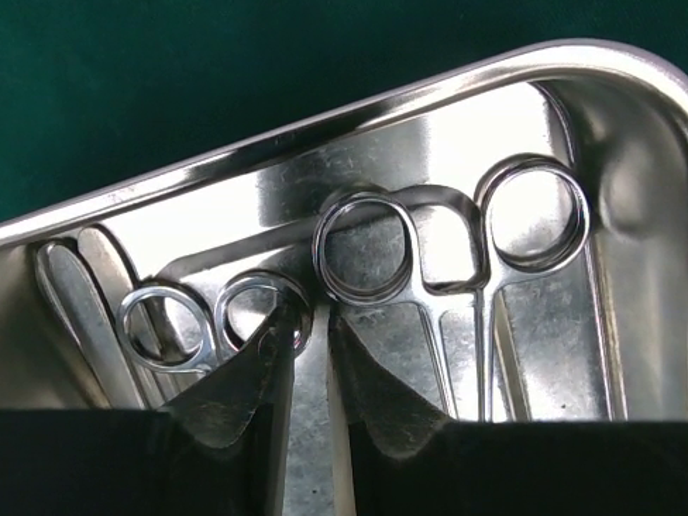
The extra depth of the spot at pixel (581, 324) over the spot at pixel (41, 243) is 2.1 cm.
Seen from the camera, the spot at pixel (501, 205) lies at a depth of 14.1 cm.
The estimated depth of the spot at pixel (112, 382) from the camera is 15.4 cm.
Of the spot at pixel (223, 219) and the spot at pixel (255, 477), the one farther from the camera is the spot at pixel (223, 219).
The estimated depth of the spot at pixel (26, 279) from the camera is 13.6 cm.
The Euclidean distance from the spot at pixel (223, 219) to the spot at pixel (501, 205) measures 7.0 cm.
